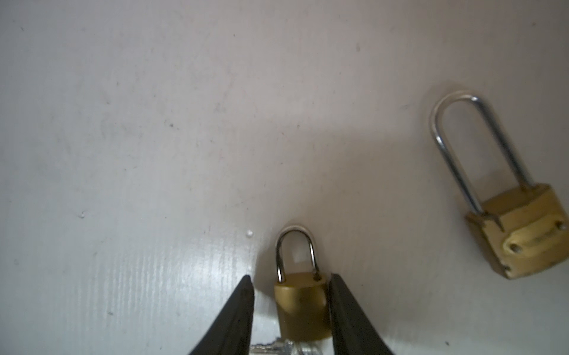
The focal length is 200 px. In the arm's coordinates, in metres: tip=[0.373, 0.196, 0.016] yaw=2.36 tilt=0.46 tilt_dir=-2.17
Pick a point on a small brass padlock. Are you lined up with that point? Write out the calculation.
Small brass padlock: pixel (300, 307)
Going straight down, the gripper lands at: (289, 286)
Offset right in the picture ≈ 0.006 m
Offset up in the picture ≈ -0.004 m
Picture right, in the arm's axes = (cos(yaw), sin(yaw)) = (cos(2.36), sin(2.36)) = (-0.710, 0.704)
Picture up, in the arm's axes = (-sin(yaw), cos(yaw)) = (-0.704, -0.710)
Move = offset right × picture right + offset up × picture up = 0.006 × (-0.710, 0.704) + (-0.004) × (-0.704, -0.710) = (-0.001, 0.007) m
Goal = tip + move = (0.373, 0.196) + (-0.001, 0.007) = (0.372, 0.203) m
Distance to move = √((-0.001)² + 0.007²) = 0.007 m
Lined up (within 0.02 m)? 0.007 < 0.02, so yes
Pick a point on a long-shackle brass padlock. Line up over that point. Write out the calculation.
Long-shackle brass padlock: pixel (520, 234)
Going straight down, the gripper lands at: (289, 286)
Offset right in the picture ≈ 0.093 m
Offset up in the picture ≈ 0.027 m
Picture right, in the arm's axes = (cos(yaw), sin(yaw)) = (cos(2.36), sin(2.36)) = (-0.710, 0.704)
Picture up, in the arm's axes = (-sin(yaw), cos(yaw)) = (-0.704, -0.710)
Move = offset right × picture right + offset up × picture up = 0.093 × (-0.710, 0.704) + 0.027 × (-0.704, -0.710) = (-0.085, 0.046) m
Goal = tip + move = (0.373, 0.196) + (-0.085, 0.046) = (0.288, 0.242) m
Distance to move = √((-0.085)² + 0.046²) = 0.097 m
Lined up before moving (within 0.02 m)? 0.097 ≥ 0.02, so no
